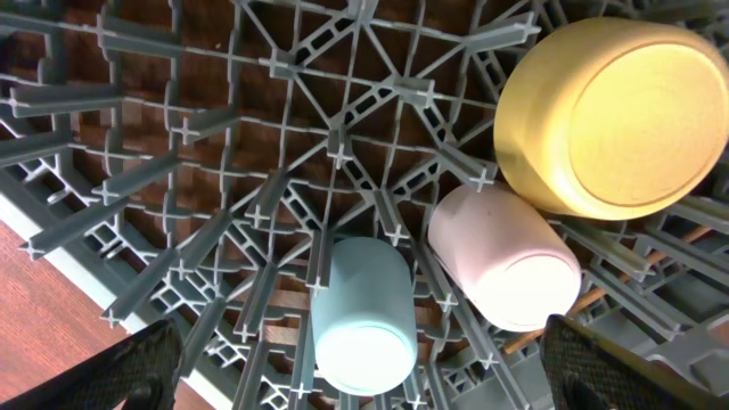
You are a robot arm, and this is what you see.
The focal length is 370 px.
How far to go forward till I'm level with the blue cup?
7.9 cm
